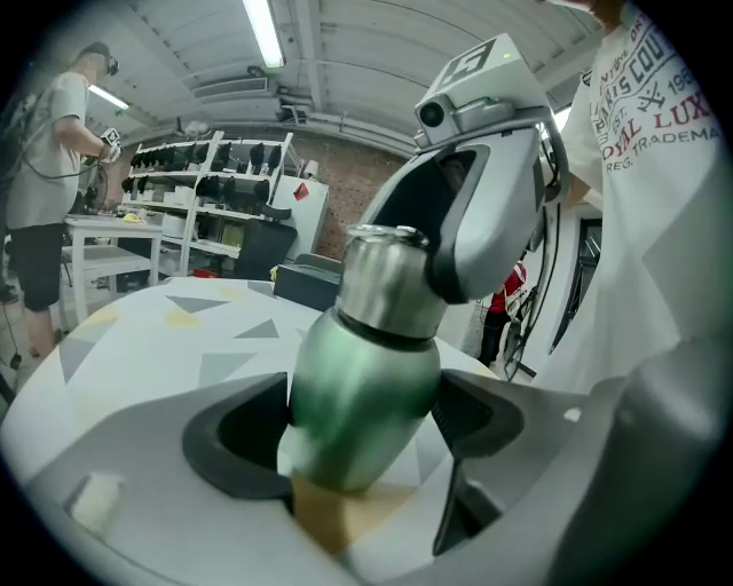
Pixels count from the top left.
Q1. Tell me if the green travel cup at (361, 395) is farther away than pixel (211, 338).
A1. No.

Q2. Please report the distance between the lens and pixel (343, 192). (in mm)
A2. Roughly 2205 mm.

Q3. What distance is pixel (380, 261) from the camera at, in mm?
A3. About 65 mm.

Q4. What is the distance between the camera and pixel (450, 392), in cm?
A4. About 8.7 cm from the camera.

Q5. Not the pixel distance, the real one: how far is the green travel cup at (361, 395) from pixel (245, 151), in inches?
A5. Roughly 101.0 in in a straight line.

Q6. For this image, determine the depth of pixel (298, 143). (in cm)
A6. Pixel (298, 143) sits about 197.8 cm away.

